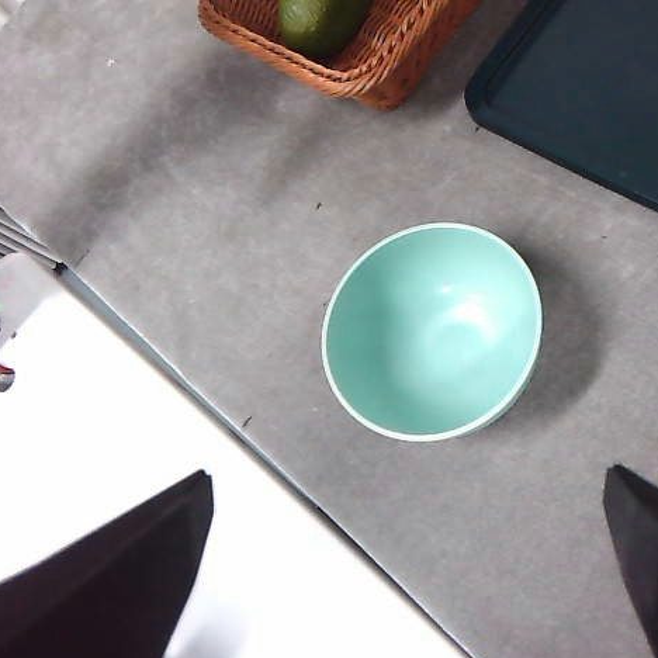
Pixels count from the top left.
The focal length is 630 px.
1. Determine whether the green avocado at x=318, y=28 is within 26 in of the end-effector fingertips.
yes
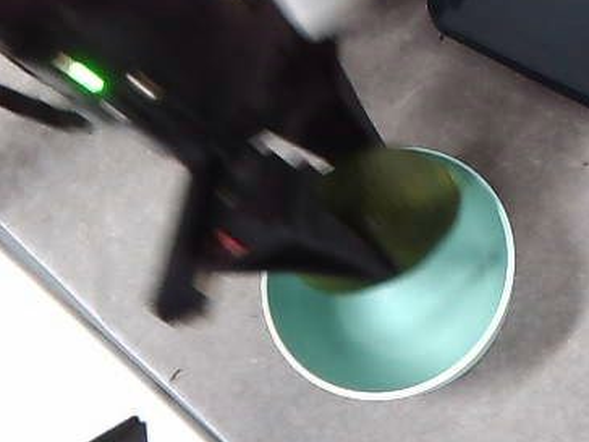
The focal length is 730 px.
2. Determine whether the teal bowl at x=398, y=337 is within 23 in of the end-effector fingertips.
yes
